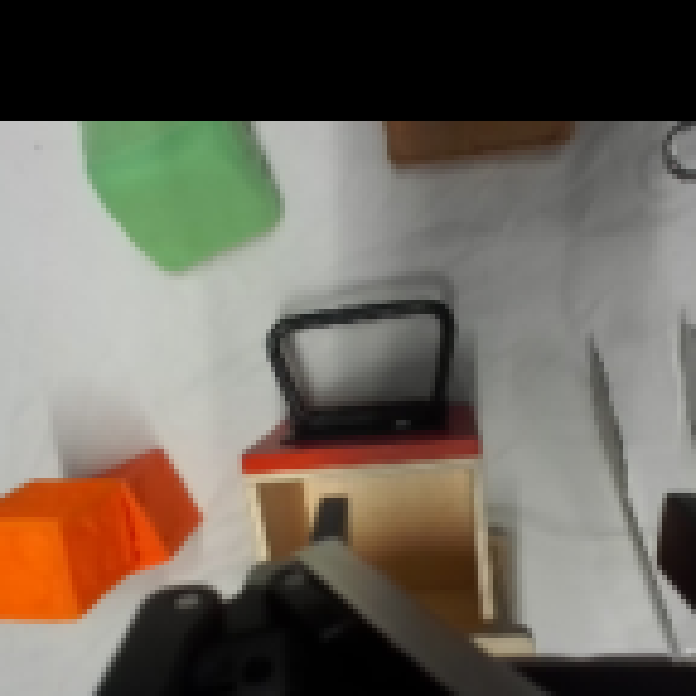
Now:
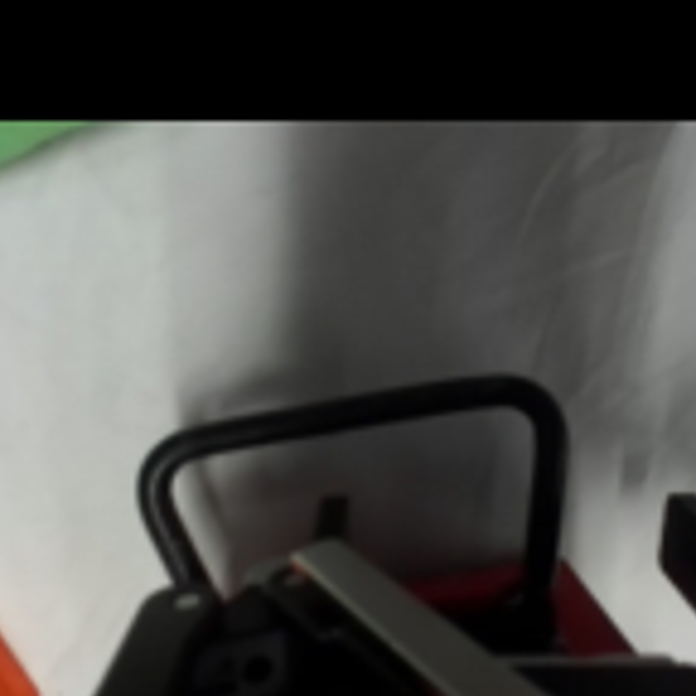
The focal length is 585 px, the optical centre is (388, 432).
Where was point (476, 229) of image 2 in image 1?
[404, 283]
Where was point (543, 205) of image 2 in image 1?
[436, 270]
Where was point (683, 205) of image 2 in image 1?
[506, 267]
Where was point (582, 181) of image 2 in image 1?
[454, 258]
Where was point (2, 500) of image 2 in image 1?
[186, 417]
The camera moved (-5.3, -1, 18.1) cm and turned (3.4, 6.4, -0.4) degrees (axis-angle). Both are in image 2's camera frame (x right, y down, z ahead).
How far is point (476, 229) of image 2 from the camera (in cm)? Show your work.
In image 1: (404, 283)
Lens distortion: small
Without the rotation = (404, 283) rotated by (-3.4, -6.4, 0.4) degrees = (340, 319)
Shift in x = 340 - 476 = -136 px
Pixels from centre = 340 - 388 = -48 px
Depth = (focal length * move right - pixels from centre * move ahead) / shift = (585 * (-5.3) - (-48) * 18.1) / (-136) = (-3100.5 - (-868.8)) / (-136) = -2231.7 / (-136) = 16.4 cm
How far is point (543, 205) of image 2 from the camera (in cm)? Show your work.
In image 1: (436, 270)
Lens distortion: small
Without the rotation = (436, 270) rotated by (-3.4, -6.4, 0.4) degrees = (371, 307)
Shift in x = 371 - 543 = -172 px
Pixels from centre = 371 - 388 = -17 px
Depth = (focal length * move right - pixels from centre * move ahead) / shift = (585 * (-5.3) - (-17) * 18.1) / (-172) = (-3100.5 - (-307.7)) / (-172) = -2792.8 / (-172) = 16.2 cm
